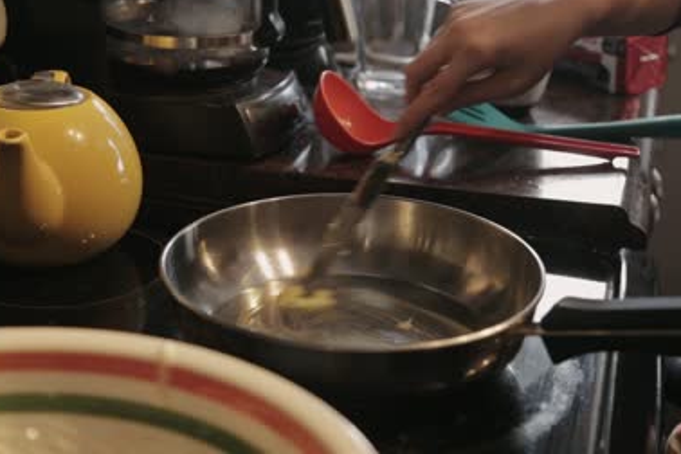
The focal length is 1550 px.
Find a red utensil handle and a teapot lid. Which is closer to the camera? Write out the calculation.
Red utensil handle: at (535, 139), depth ≈ 135.5 cm
Teapot lid: at (38, 92), depth ≈ 114.7 cm
Comparison: 114.7 < 135.5
Closer: teapot lid
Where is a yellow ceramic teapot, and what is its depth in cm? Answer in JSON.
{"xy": [38, 173], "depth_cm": 107.9}
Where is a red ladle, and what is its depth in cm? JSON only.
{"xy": [379, 132], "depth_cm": 136.9}
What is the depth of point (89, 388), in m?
0.839
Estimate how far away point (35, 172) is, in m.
1.076
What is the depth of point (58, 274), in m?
1.145
